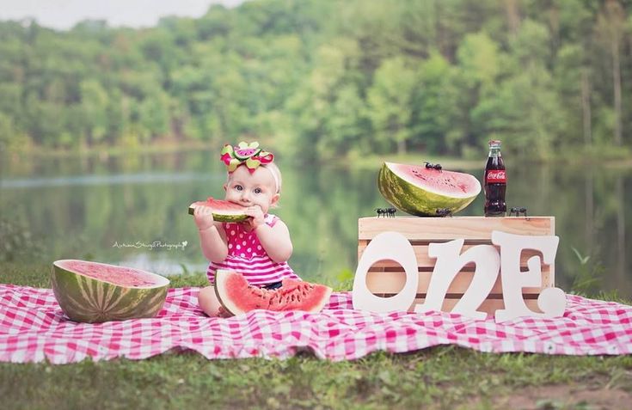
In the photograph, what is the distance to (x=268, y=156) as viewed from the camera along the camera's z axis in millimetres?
4457

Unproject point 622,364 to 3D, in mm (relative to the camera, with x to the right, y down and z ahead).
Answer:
(1184, 618, 3422)

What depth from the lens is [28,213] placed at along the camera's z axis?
1488 centimetres

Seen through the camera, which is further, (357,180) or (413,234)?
(357,180)

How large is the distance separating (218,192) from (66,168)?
3.21 meters

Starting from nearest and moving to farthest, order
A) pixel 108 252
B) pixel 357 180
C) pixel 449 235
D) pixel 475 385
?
pixel 475 385 → pixel 449 235 → pixel 108 252 → pixel 357 180

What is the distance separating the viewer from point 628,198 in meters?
14.4

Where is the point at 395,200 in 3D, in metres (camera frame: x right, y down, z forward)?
(0.41, -0.02, 4.53)

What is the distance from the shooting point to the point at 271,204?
457 cm

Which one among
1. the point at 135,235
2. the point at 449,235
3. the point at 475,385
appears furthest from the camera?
the point at 135,235

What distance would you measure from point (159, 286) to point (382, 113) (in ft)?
44.3

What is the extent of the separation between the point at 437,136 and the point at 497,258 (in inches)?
518

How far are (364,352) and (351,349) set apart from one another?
60 millimetres

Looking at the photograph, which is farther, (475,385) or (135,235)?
(135,235)

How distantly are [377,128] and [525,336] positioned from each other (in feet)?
45.2

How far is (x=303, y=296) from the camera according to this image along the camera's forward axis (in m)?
4.29

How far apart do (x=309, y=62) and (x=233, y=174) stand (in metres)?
13.9

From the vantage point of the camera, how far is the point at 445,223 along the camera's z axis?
14.1ft

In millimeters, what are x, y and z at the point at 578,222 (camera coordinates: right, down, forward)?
(3945, 259, 13312)

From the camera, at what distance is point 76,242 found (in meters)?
9.55

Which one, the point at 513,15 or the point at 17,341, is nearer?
the point at 17,341

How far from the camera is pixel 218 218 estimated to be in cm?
426

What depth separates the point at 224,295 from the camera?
13.7 ft
